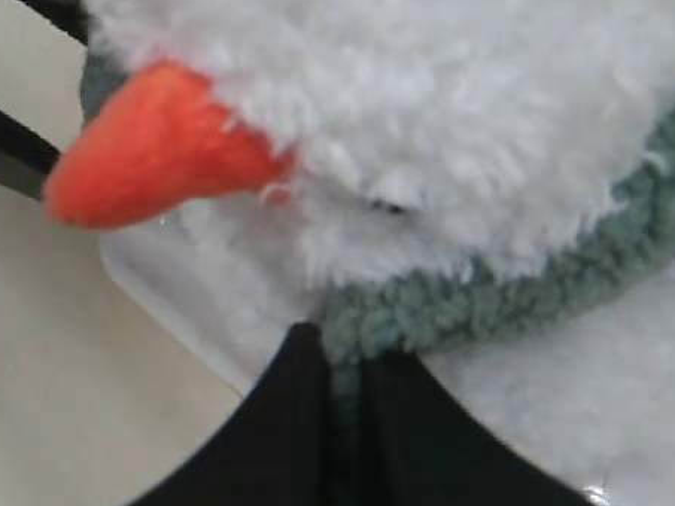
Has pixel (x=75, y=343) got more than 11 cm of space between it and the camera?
Yes

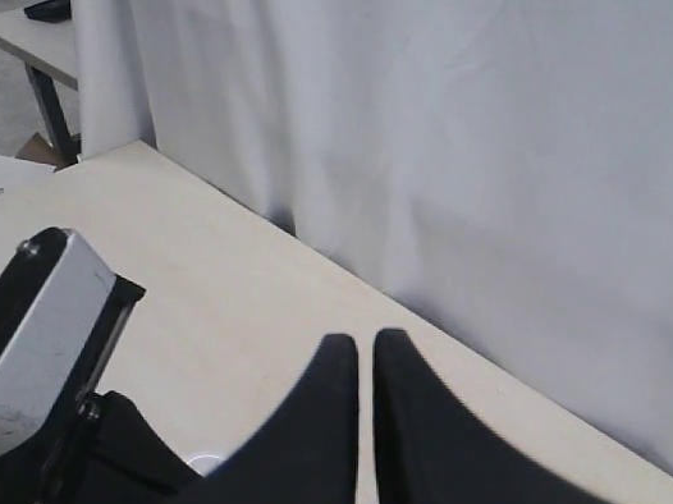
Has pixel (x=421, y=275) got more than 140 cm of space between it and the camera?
No

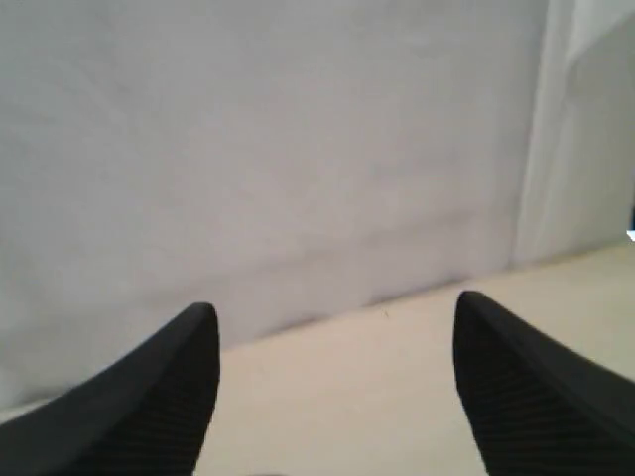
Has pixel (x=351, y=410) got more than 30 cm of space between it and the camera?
Yes

